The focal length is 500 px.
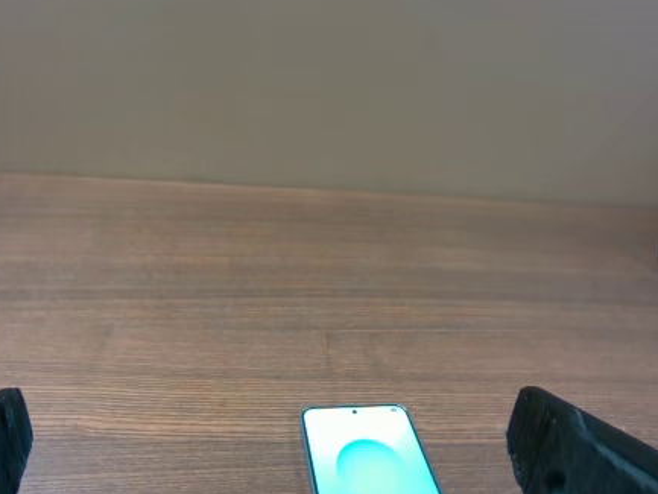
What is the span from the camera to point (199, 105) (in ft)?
1.85

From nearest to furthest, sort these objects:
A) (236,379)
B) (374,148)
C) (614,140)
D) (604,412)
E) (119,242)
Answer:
(236,379), (604,412), (119,242), (374,148), (614,140)

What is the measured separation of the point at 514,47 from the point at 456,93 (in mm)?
79

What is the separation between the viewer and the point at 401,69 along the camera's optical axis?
58.4 cm

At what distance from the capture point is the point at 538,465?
0.09 metres

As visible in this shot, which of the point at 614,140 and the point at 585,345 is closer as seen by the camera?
the point at 585,345

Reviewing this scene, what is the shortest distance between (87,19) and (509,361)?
1.731ft

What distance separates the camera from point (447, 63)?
1.936ft

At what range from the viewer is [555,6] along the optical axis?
0.58 m

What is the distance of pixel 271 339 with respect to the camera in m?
0.38

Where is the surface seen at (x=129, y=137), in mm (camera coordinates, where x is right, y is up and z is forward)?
(-240, 132, 569)

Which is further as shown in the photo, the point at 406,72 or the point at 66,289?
the point at 406,72

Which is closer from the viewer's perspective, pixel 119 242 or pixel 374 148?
pixel 119 242

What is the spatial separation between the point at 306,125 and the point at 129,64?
21.5 centimetres

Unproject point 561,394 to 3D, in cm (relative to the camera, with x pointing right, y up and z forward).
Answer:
(16.5, -10.6, 37.4)

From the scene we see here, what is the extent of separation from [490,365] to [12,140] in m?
0.56

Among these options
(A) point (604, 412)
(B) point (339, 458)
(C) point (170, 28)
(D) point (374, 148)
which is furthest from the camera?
(D) point (374, 148)

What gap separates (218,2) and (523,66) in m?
0.36

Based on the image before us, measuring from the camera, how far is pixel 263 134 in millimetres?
597

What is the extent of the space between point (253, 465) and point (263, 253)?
237 mm

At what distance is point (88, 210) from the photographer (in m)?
0.51

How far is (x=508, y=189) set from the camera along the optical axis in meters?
0.69

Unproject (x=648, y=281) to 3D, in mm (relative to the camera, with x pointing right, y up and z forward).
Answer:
(325, -36, 542)
